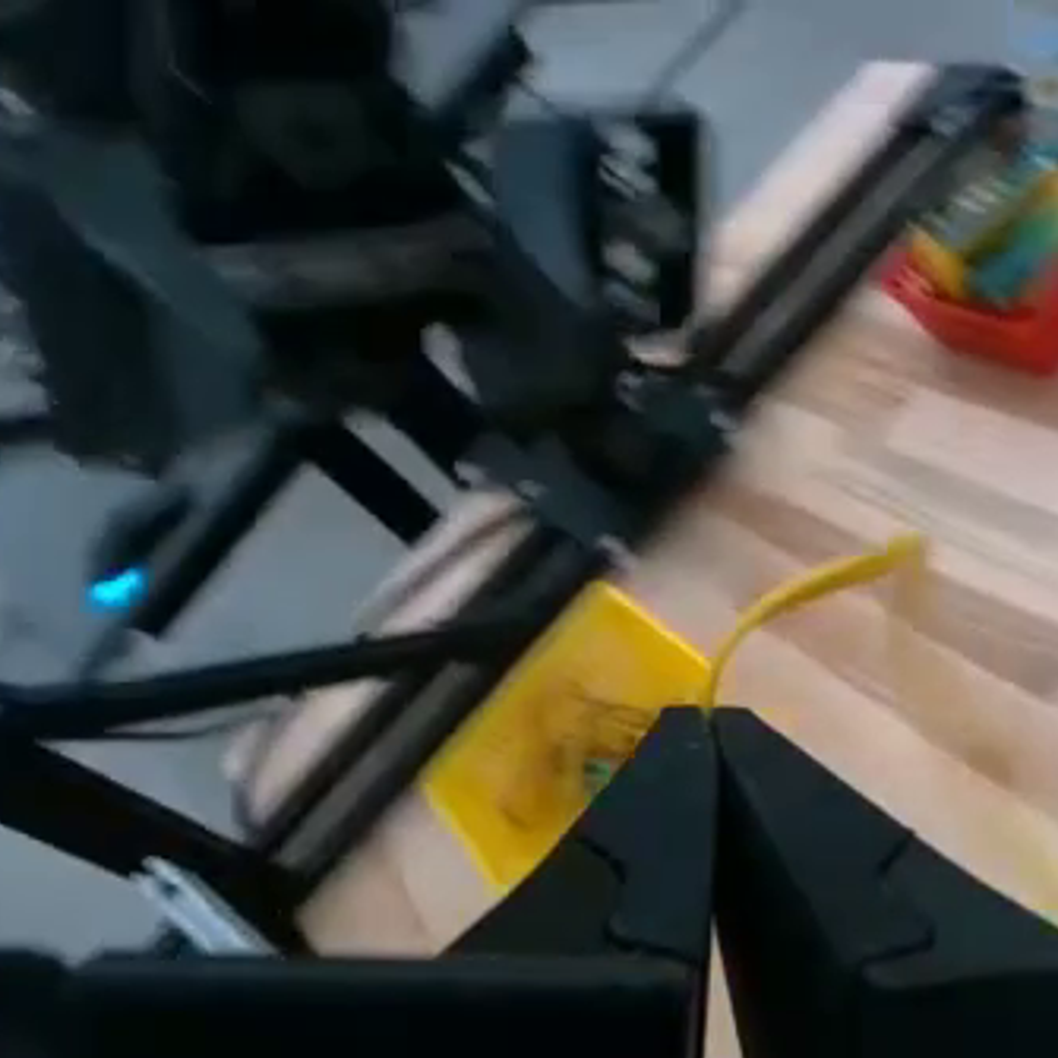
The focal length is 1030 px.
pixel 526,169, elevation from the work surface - 353 millimetres
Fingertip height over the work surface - 353 millimetres
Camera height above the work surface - 442 millimetres
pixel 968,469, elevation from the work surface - 0 millimetres
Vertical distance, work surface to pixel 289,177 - 375 millimetres
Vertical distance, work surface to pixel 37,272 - 400 millimetres
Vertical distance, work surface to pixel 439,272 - 342 millimetres
